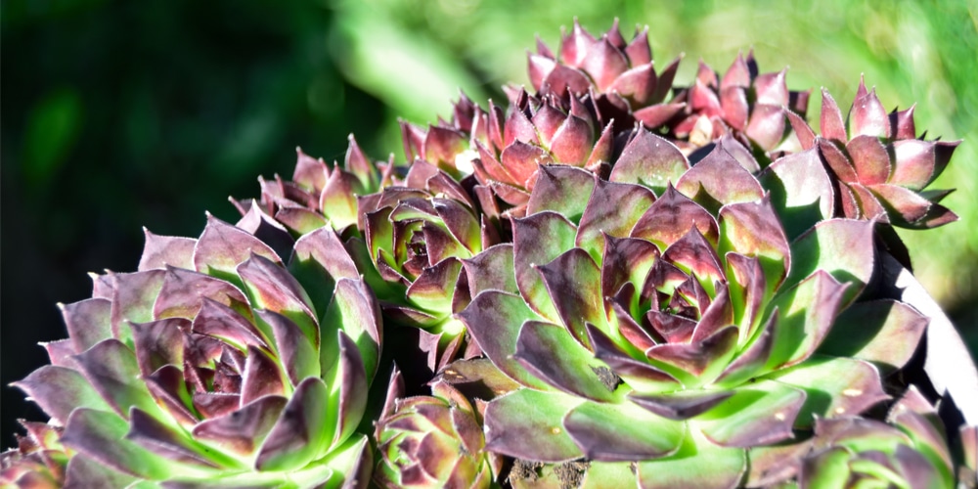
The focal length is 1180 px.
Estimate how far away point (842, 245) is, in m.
0.181
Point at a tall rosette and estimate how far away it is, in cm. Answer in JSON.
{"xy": [608, 74], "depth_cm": 23.6}
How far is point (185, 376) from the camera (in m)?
0.190
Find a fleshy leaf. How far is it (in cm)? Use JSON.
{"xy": [114, 445], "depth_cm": 18.1}
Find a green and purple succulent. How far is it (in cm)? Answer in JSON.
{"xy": [879, 161], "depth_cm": 20.2}
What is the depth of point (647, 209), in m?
0.185
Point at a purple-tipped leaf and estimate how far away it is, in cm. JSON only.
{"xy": [298, 429], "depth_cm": 17.4}
